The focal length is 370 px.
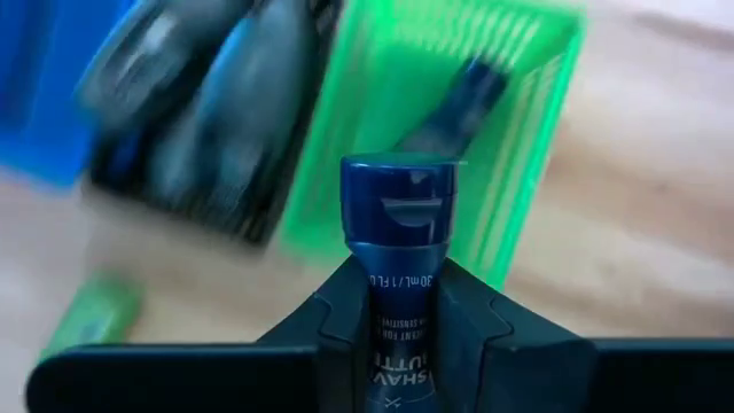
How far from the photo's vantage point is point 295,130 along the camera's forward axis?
0.617 ft

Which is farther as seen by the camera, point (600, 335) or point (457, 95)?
point (600, 335)

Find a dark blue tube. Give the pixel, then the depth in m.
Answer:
(401, 218), 0.079 m

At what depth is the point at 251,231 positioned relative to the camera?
0.204 metres

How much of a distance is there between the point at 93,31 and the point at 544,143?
308mm

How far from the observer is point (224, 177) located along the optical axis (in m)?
0.204

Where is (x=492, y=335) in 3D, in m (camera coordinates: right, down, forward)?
(0.020, 0.021, 0.060)

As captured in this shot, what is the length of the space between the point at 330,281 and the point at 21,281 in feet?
1.041

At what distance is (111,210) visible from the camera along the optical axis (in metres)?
0.267

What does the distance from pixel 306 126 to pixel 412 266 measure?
0.422 feet

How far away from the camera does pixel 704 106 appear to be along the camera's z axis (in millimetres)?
223

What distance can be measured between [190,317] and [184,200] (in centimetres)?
9.4

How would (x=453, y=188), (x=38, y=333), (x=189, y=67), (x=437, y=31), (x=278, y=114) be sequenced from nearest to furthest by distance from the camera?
(x=453, y=188)
(x=278, y=114)
(x=189, y=67)
(x=437, y=31)
(x=38, y=333)

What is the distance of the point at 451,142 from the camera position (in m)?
0.206

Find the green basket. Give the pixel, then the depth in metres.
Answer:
(516, 138), 0.212 metres

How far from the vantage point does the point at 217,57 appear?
172 millimetres

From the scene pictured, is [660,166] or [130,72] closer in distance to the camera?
[130,72]

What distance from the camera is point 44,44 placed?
0.857ft

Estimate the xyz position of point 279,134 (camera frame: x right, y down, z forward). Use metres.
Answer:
(-0.042, -0.035, 0.184)
